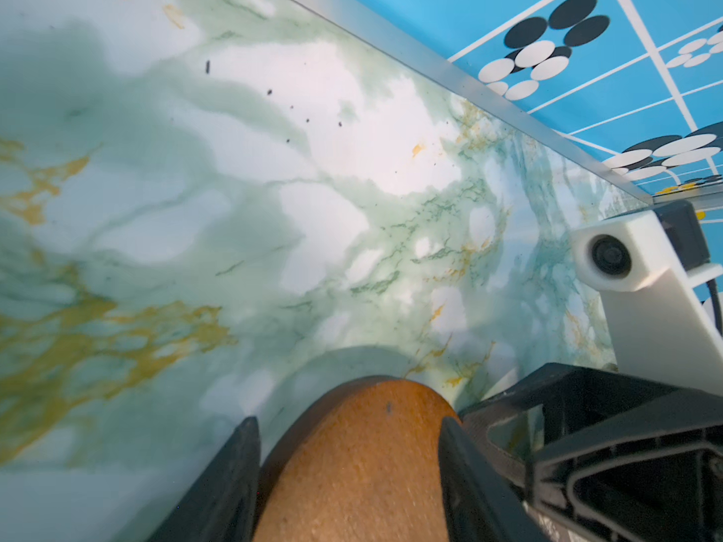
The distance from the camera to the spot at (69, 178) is 75 millimetres.
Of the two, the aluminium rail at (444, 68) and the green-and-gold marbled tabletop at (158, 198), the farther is the aluminium rail.
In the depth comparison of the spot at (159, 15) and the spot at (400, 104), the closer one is the spot at (159, 15).
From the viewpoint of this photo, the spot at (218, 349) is 96 millimetres away.
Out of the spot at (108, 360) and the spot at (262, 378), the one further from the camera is the spot at (262, 378).
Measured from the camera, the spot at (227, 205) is 100 millimetres away.
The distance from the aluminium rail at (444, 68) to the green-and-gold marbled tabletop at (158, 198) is 198 millimetres.
